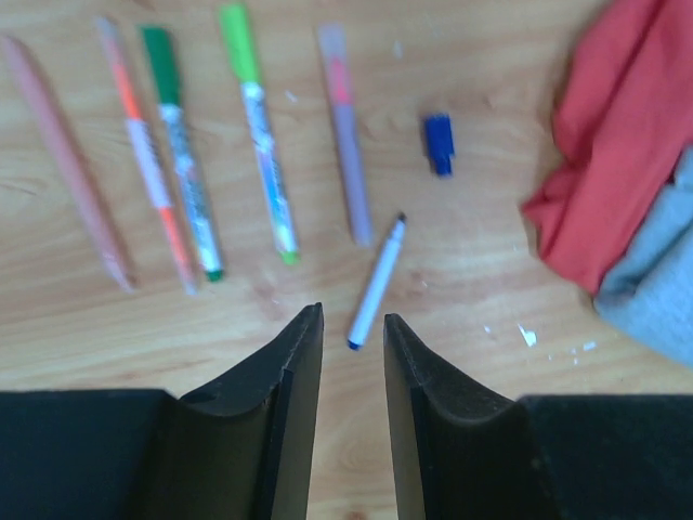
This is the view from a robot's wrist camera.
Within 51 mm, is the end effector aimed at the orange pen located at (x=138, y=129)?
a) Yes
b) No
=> b) No
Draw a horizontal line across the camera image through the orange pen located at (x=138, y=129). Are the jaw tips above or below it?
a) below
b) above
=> a) below
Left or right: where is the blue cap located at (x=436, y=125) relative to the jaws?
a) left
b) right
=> b) right
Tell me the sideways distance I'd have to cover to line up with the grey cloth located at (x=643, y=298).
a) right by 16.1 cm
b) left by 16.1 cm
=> a) right by 16.1 cm
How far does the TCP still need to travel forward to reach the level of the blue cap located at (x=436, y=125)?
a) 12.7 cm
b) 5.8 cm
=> a) 12.7 cm
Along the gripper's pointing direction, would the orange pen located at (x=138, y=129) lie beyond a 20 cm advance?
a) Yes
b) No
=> b) No
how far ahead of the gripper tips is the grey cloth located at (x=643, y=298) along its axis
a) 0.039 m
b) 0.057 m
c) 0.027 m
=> b) 0.057 m
